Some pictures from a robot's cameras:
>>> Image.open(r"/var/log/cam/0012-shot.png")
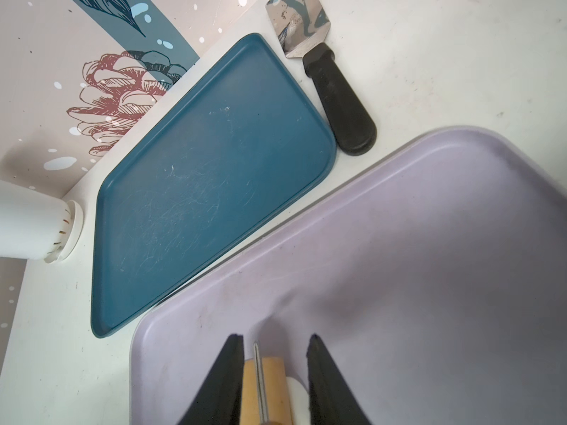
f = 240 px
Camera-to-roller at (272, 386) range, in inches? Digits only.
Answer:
6.7
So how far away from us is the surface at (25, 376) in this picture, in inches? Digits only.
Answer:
14.8
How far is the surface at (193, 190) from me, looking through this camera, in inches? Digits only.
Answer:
12.0
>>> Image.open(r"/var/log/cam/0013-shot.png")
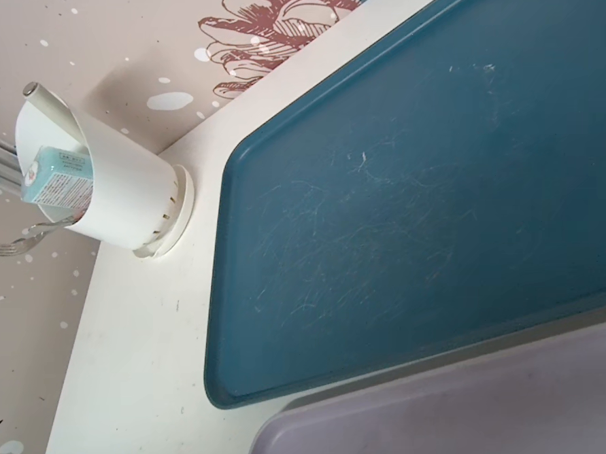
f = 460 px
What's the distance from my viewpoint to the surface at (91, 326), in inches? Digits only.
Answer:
24.6
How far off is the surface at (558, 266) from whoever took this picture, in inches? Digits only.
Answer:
9.6
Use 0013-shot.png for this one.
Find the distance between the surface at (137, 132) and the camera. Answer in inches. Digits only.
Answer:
26.3
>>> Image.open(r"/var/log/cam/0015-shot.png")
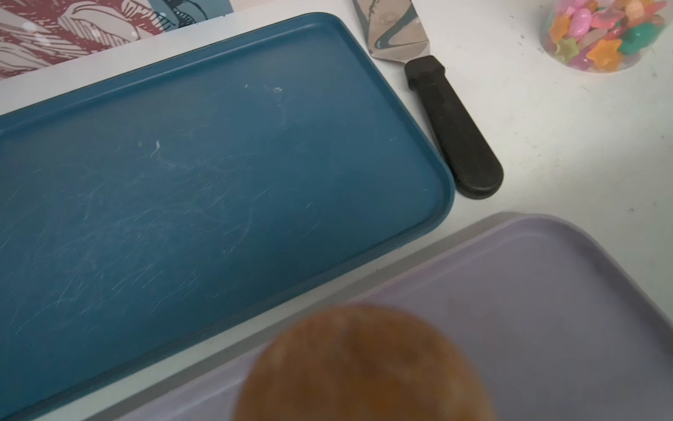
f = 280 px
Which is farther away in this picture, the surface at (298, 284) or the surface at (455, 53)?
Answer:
surface at (455, 53)
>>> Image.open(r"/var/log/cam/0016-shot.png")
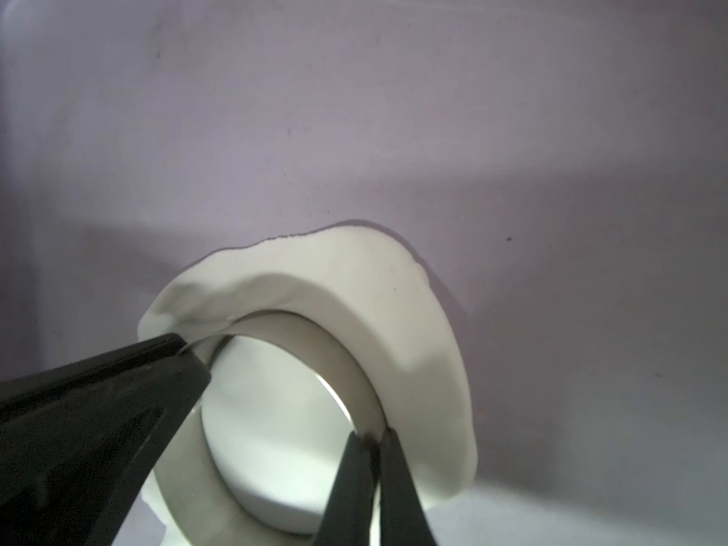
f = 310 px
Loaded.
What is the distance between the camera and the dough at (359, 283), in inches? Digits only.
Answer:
3.6
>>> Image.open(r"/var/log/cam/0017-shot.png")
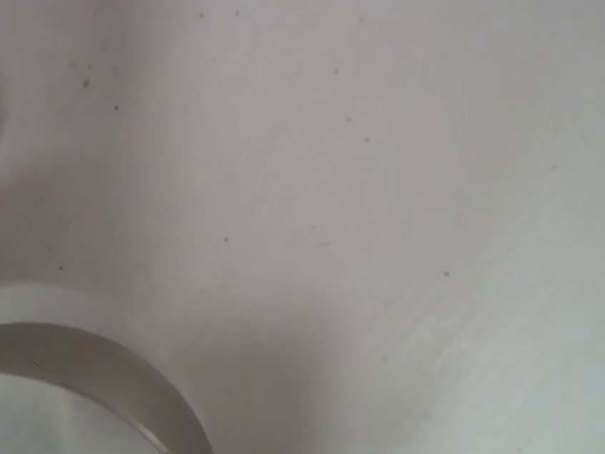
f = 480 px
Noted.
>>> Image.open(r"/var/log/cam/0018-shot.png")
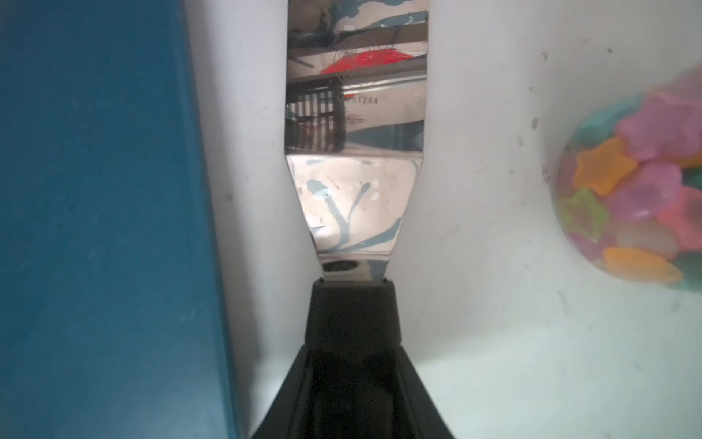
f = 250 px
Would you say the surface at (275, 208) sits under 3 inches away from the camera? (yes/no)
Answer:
no
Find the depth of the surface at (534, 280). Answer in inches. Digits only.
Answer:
4.6
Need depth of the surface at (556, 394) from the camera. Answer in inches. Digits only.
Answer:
4.5
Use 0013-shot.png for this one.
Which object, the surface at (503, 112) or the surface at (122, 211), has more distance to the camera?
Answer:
surface at (122, 211)
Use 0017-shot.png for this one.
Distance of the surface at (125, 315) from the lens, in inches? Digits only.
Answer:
3.7
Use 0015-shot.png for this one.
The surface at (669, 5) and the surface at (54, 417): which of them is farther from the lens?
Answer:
surface at (669, 5)
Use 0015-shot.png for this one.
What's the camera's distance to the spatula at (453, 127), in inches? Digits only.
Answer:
8.1
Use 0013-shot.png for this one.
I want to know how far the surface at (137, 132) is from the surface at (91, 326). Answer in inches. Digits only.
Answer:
10.1
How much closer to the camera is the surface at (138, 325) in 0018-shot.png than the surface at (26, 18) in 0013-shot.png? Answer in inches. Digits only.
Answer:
17.3
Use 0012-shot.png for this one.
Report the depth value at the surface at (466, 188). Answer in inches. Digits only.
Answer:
6.7
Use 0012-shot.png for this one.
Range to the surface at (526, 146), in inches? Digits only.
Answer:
6.4
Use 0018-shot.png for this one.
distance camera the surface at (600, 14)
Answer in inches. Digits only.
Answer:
5.0
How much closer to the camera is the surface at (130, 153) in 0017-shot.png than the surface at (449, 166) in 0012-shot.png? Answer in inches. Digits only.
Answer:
3.4
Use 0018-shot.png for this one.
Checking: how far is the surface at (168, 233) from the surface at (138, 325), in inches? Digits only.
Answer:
1.4
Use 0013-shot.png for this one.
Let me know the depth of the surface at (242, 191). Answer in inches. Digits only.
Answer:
19.2
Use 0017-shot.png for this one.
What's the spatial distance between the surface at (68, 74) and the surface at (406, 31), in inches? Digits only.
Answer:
2.5
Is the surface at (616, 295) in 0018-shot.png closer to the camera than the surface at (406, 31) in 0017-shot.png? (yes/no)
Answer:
no
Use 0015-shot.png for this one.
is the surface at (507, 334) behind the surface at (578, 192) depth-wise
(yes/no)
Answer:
no
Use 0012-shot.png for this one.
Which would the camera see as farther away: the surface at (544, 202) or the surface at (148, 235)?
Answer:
surface at (148, 235)
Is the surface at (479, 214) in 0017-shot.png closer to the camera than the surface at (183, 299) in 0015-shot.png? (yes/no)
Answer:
yes
